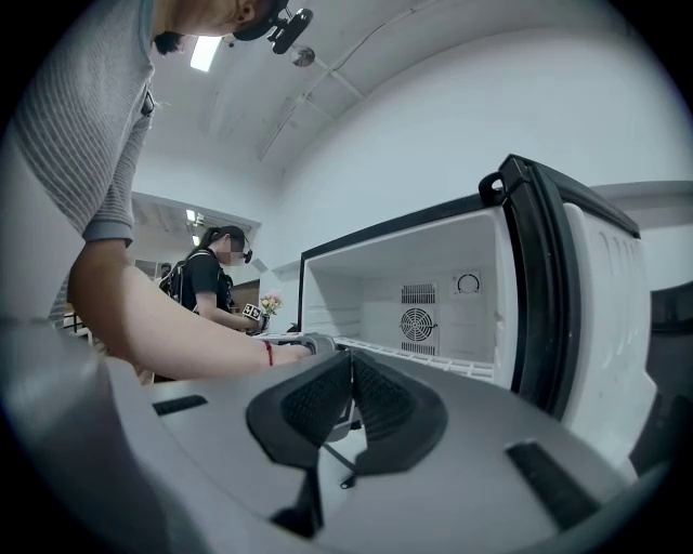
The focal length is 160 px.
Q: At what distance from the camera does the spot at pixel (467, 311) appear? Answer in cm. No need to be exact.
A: It's about 30 centimetres away.
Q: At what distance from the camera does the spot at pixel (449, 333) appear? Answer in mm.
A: 319 millimetres from the camera.
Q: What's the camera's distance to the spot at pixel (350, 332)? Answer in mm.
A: About 456 millimetres.
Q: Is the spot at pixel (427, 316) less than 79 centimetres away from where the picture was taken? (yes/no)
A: yes
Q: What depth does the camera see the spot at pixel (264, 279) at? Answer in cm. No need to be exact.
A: It's roughly 220 centimetres from the lens.
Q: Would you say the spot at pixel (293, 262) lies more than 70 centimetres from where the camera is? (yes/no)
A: yes
